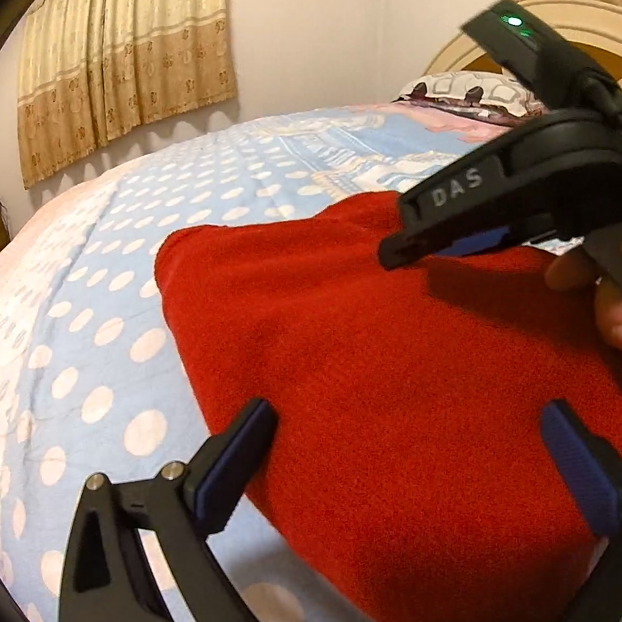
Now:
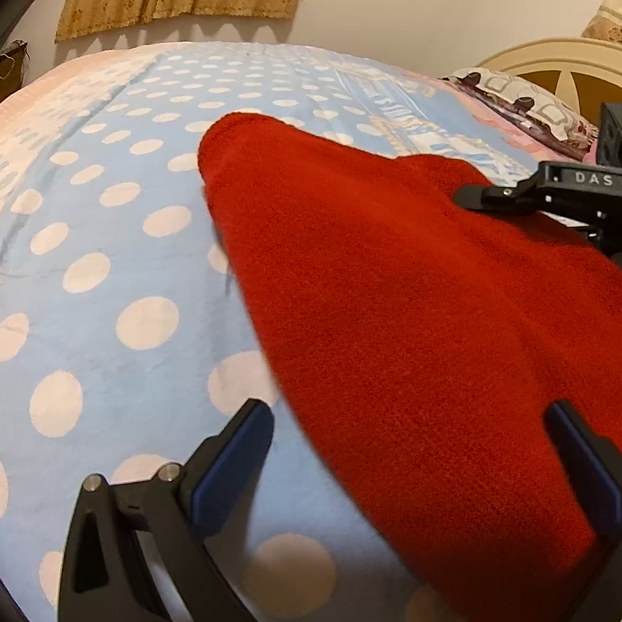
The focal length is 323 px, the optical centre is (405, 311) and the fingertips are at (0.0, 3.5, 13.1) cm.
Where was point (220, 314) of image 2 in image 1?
[194, 414]
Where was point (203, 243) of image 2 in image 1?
[176, 357]
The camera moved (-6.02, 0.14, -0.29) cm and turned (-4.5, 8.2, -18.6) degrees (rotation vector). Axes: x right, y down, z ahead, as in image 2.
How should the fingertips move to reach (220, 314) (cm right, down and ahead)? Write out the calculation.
Match in image 1: (194, 414)
Lens distortion: too large to triangulate
Depth ~ 12.8 cm
Right of the camera ~ -8.3 cm
Down from the camera ~ 0.1 cm
Offset = (right, down, depth) - fingertips = (-8.3, 0.1, 12.8) - (0.0, 3.5, 13.1) = (-8.3, -3.4, -0.3) cm
Between the fingers? no
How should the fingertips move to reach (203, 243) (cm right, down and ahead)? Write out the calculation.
Match in image 1: (176, 357)
Lens distortion: too large to triangulate
Depth ~ 14.8 cm
Right of the camera ~ -11.0 cm
Down from the camera ~ -3.7 cm
Offset = (right, down, depth) - fingertips = (-11.0, -3.7, 14.8) - (0.0, 3.5, 13.1) = (-11.0, -7.2, 1.7) cm
Between the fingers? no
